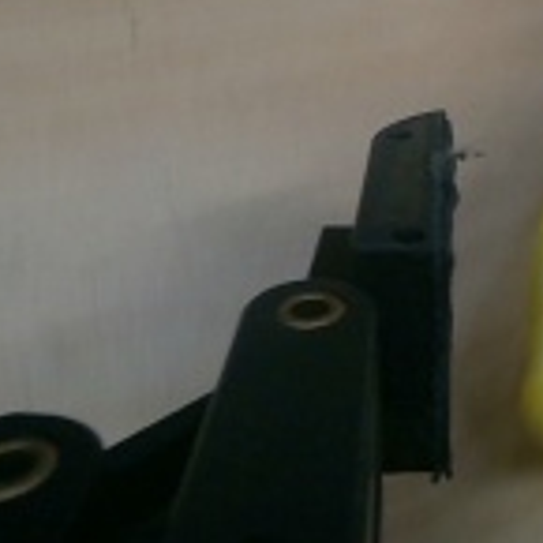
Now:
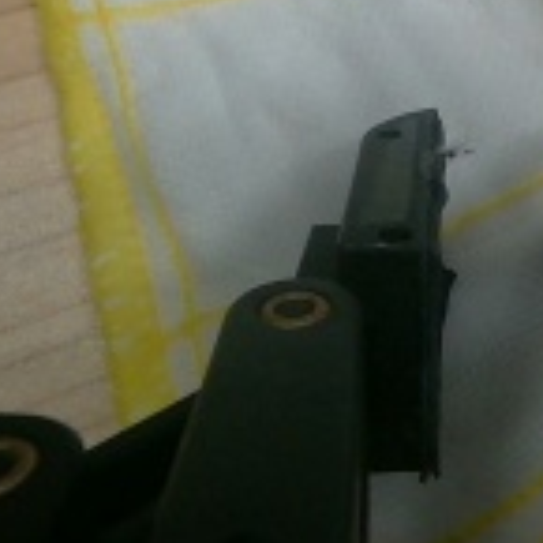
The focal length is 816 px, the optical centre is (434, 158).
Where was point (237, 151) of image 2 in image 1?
out of view
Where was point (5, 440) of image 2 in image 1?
on the gripper
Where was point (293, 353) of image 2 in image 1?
on the gripper
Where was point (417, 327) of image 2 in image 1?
on the gripper
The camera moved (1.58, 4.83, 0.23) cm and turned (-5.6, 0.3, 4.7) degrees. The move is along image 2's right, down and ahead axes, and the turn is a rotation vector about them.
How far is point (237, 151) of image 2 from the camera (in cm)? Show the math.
Match in image 1: out of view, so can't triangulate
Depth by eye: about 11.6 cm
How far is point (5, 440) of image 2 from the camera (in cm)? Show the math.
Match in image 1: it moves with the camera, so can't triangulate
Depth by eye: about 6.1 cm
